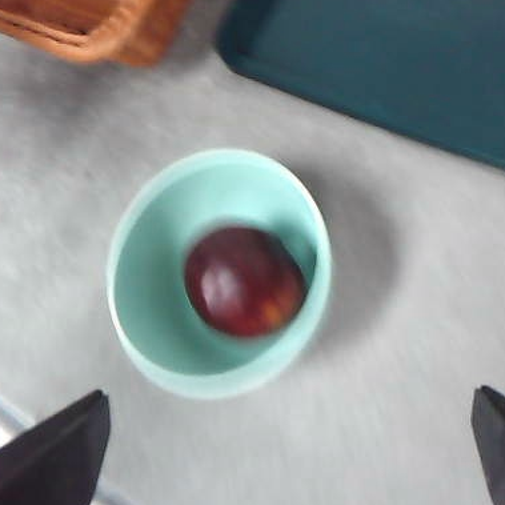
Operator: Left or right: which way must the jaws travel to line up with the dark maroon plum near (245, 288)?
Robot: Left, judging by the image.
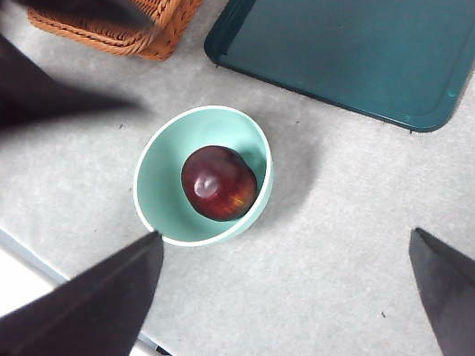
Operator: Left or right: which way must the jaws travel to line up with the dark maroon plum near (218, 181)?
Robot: Left, judging by the image.
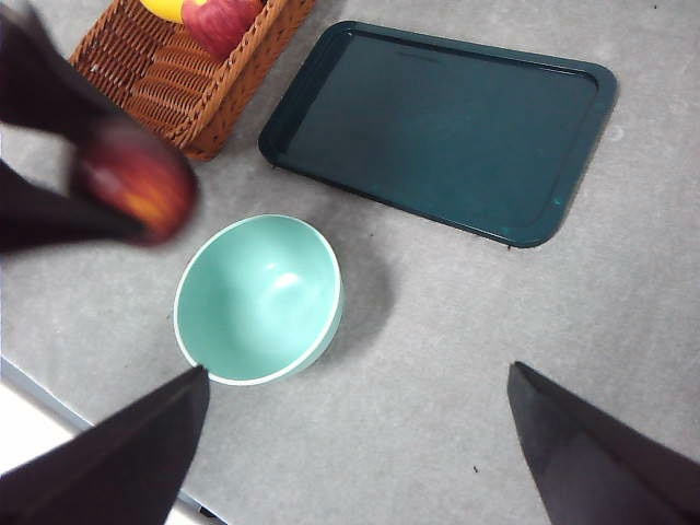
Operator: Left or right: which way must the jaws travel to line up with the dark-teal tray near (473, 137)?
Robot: Right, judging by the image.
